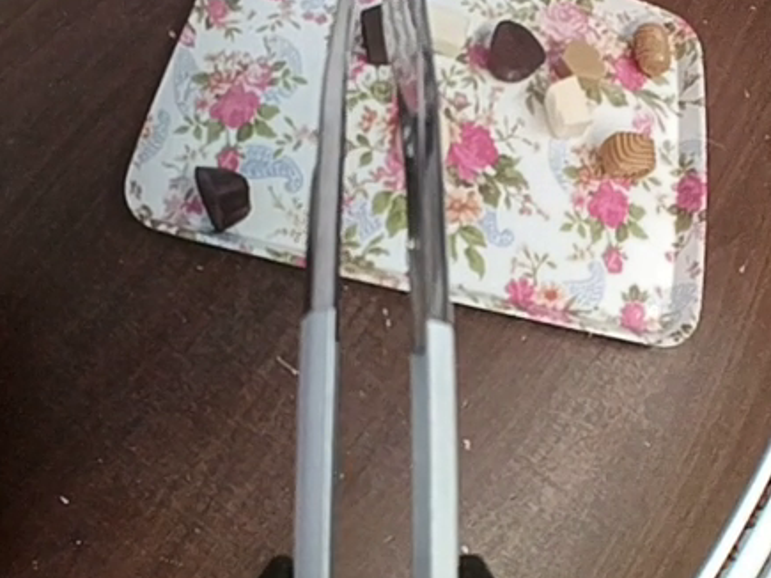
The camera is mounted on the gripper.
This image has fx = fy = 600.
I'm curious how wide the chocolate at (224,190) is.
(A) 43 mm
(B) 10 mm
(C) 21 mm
C
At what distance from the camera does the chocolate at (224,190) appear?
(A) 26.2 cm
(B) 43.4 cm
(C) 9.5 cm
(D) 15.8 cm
A
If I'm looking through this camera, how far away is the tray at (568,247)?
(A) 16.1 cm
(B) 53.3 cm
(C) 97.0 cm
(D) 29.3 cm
D
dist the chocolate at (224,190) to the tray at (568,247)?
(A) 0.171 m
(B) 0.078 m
A
